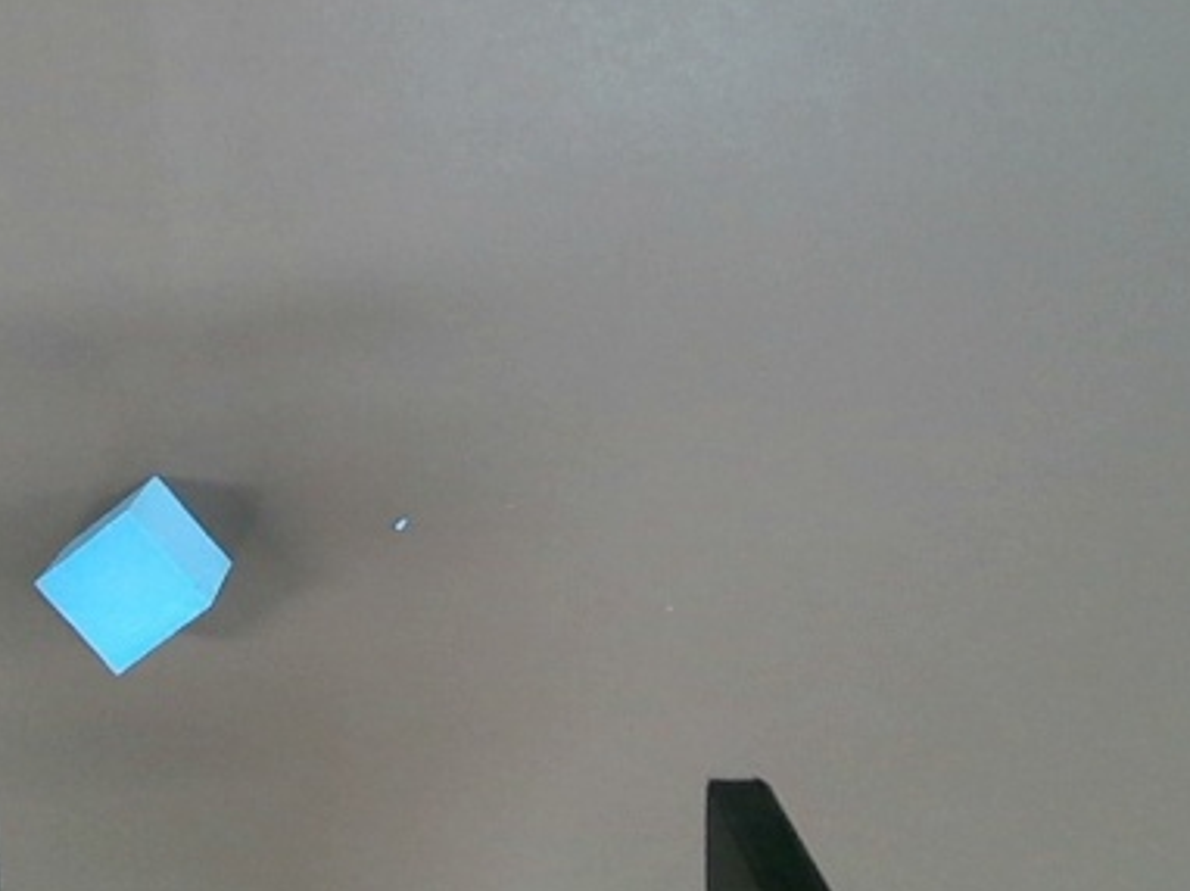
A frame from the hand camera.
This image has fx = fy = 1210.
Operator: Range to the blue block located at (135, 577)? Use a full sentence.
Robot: Seen from the camera, the blue block located at (135, 577) lies at a depth of 56.4 centimeters.
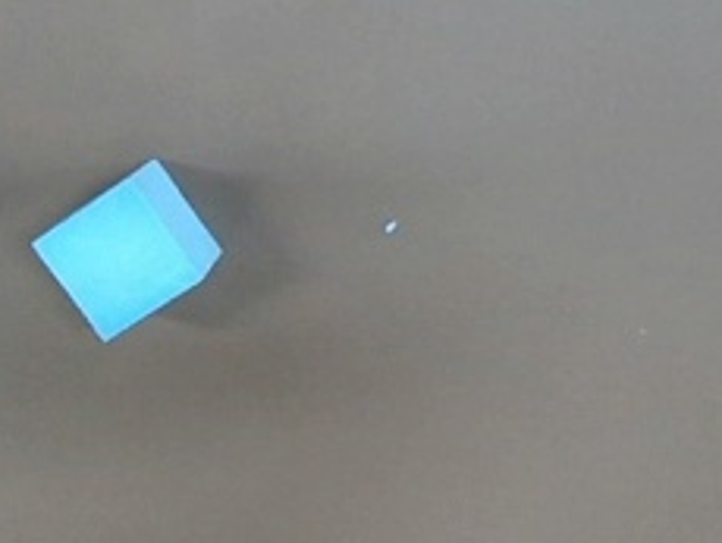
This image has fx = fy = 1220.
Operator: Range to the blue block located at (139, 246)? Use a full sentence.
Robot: Seen from the camera, the blue block located at (139, 246) lies at a depth of 58.1 centimeters.
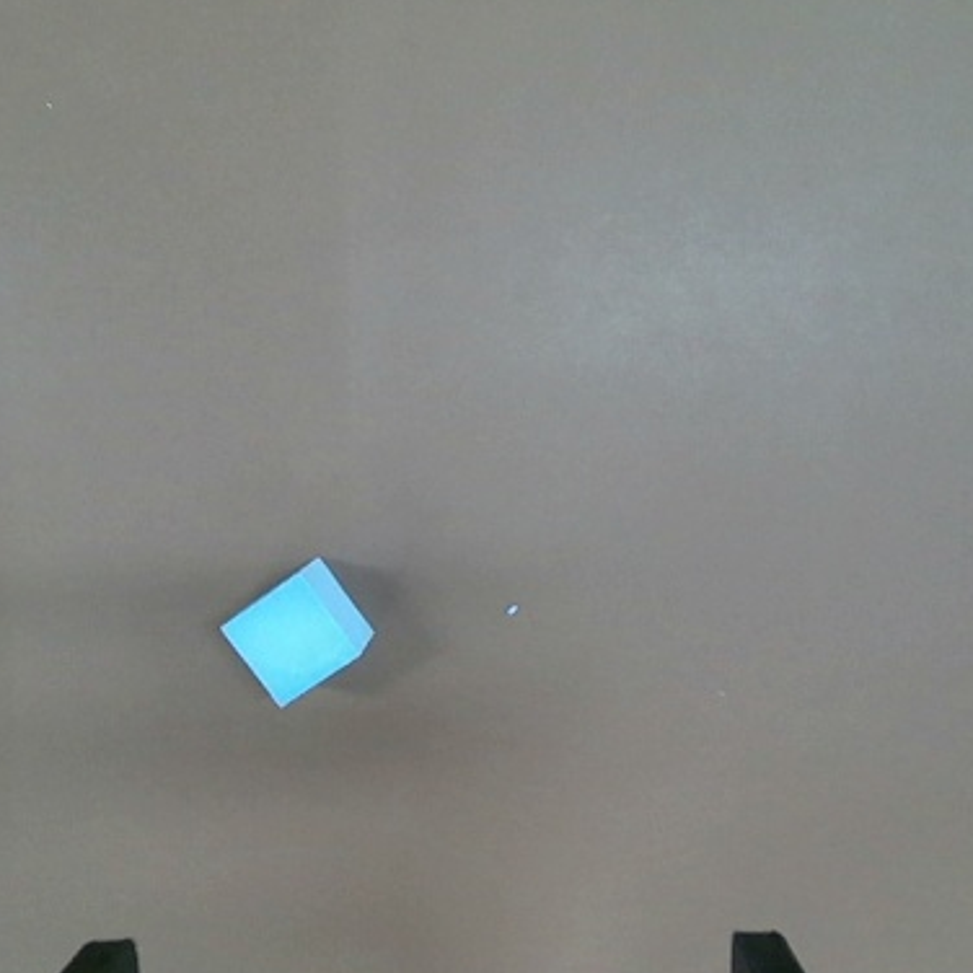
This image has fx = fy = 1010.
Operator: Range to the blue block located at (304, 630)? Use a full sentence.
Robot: Seen from the camera, the blue block located at (304, 630) lies at a depth of 58.6 centimeters.
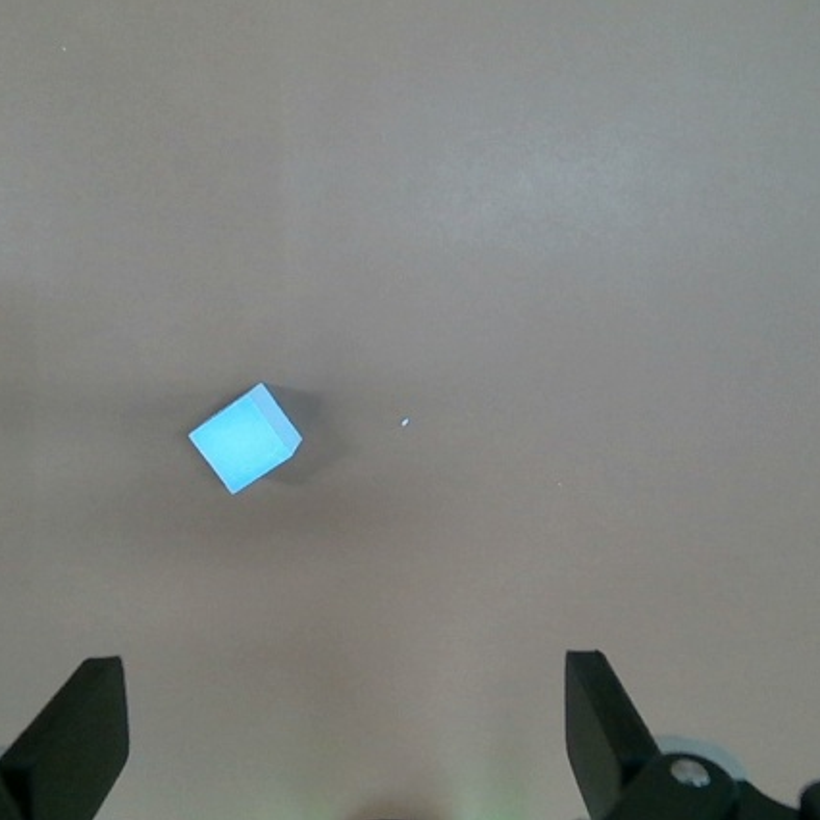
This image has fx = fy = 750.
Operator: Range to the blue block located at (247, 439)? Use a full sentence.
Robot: Seen from the camera, the blue block located at (247, 439) lies at a depth of 58.7 centimeters.
